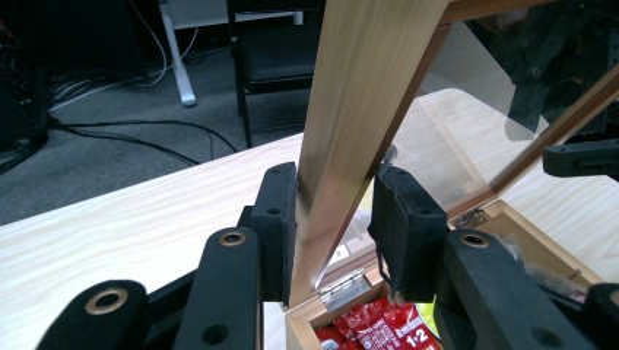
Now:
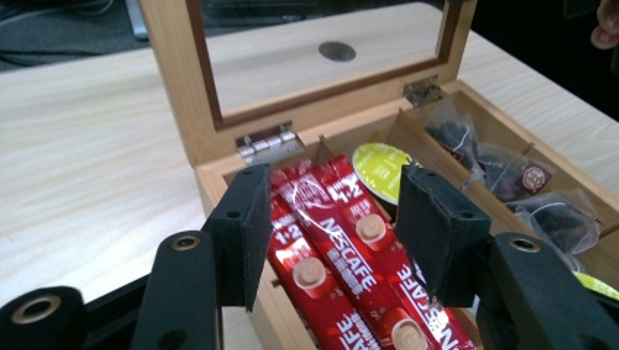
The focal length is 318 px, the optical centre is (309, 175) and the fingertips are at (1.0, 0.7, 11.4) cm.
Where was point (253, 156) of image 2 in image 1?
[329, 297]
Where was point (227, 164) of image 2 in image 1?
[311, 309]
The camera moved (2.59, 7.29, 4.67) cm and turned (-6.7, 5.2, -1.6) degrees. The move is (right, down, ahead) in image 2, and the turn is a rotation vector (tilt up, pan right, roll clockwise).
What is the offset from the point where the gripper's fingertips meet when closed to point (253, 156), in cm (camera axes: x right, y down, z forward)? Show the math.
In image 1: (329, 297)
Lens distortion: small
Without the rotation = (329, 297) rotated by (6.7, -5.2, 1.6) degrees = (297, 256)
Shift in y = 256 − 156 = 100 px
Pixels from centre = 256 − 175 = 81 px
Depth = (focal length × move down − pixels from centre × move ahead) ÷ shift = (318 × 7.29 − 81 × 4.67) ÷ 100 = (2318.22 − 378.27) ÷ 100 = 1939.95 ÷ 100 = 19.4 cm
Right of the camera = (x − centre x) × depth ÷ focal length = (253 − 309) × 19.4 ÷ 318 = -3.4 cm
Down from the camera = (y − centre y) × depth ÷ focal length = (156 − 175) × 19.4 ÷ 318 = -1.2 cm
From the fingertips = (right, down, depth) − fingertips = (-3.4, -1.2, 19.4) − (1.0, 0.7, 11.4) = (-4.4, -1.9, 8.0) cm
Between the fingers? no
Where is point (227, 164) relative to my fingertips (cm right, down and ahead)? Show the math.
In image 1: (311, 309)
Lens distortion: small
Without the rotation = (311, 309) rotated by (6.7, -5.2, 1.6) degrees = (279, 267)
Shift in y = 267 − 164 = 103 px
Pixels from centre = 267 − 175 = 92 px
Depth = (focal length × move down − pixels from centre × move ahead) ÷ shift = (318 × 7.29 − 92 × 4.67) ÷ 103 = (2318.22 − 429.64) ÷ 103 = 1888.58 ÷ 103 = 18.3 cm
Right of the camera = (x − centre x) × depth ÷ focal length = (227 − 309) × 18.3 ÷ 318 = -4.7 cm
Down from the camera = (y − centre y) × depth ÷ focal length = (164 − 175) × 18.3 ÷ 318 = -0.6 cm
From the fingertips = (right, down, depth) − fingertips = (-4.7, -0.6, 18.3) − (1.0, 0.7, 11.4) = (-5.7, -1.3, 6.9) cm
Between the fingers? no
